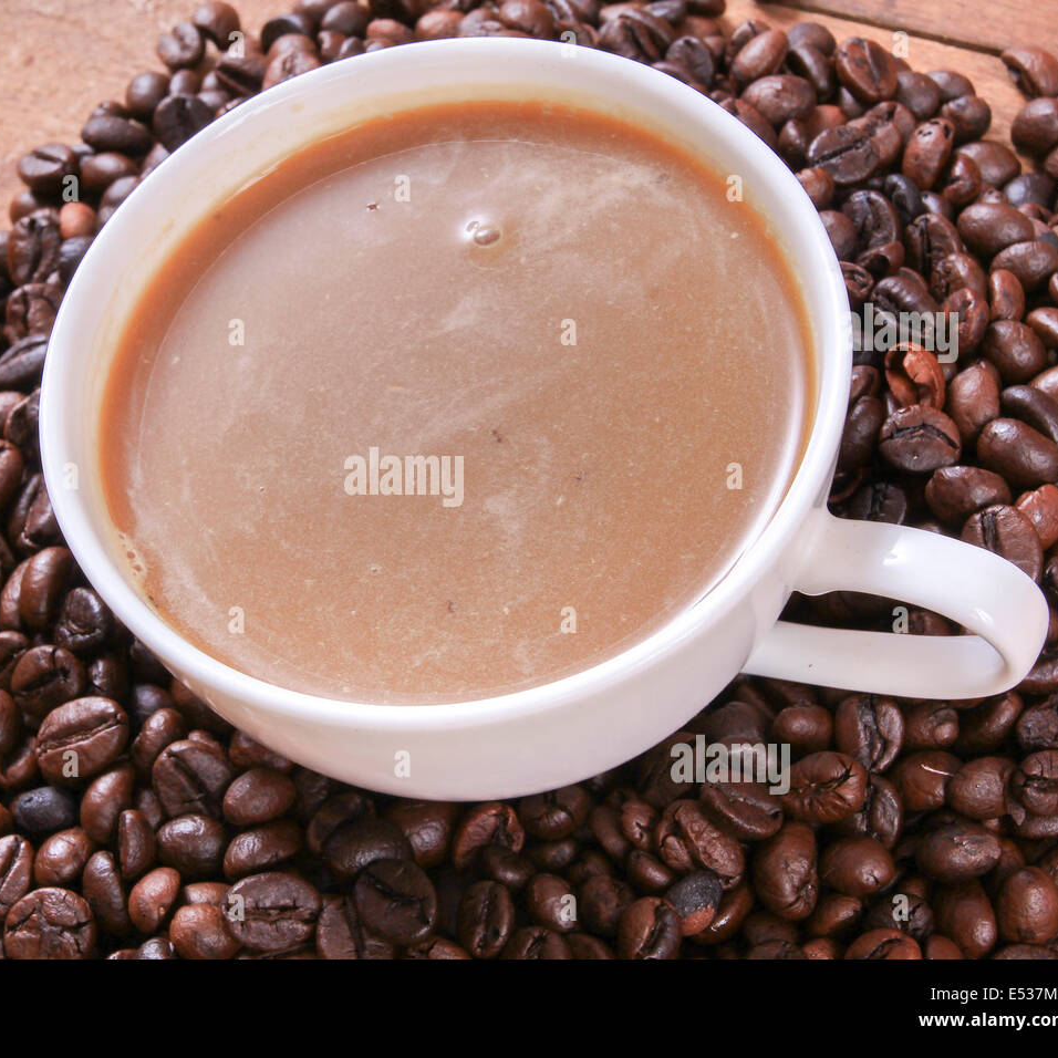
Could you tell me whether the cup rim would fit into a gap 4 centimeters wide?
no
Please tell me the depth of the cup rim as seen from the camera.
Judging by eye, the cup rim is 20.4 centimeters from the camera.
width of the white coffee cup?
A gripper closing on the white coffee cup needs an opening of about 7.9 centimeters.
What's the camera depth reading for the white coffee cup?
The distance between the lens and the white coffee cup is 20.5 centimeters.
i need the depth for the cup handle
From the viewpoint of this photo, the cup handle is 21.3 centimeters away.
